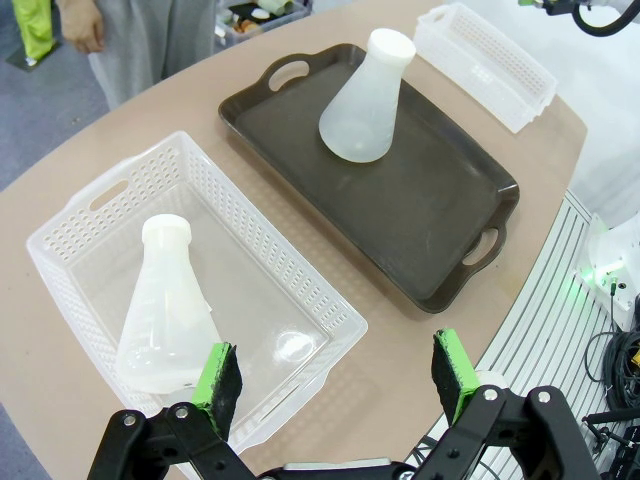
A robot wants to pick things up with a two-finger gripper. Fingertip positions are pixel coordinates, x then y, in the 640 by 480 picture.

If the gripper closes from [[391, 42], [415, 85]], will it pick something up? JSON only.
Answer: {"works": true}

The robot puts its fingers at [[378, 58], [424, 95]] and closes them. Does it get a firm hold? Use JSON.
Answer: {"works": false, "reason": "finger_hits_object"}

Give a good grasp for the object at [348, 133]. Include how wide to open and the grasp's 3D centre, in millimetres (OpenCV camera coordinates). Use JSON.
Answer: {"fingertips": [[353, 53], [412, 79]], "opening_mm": 72, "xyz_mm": [71, -197, 363]}

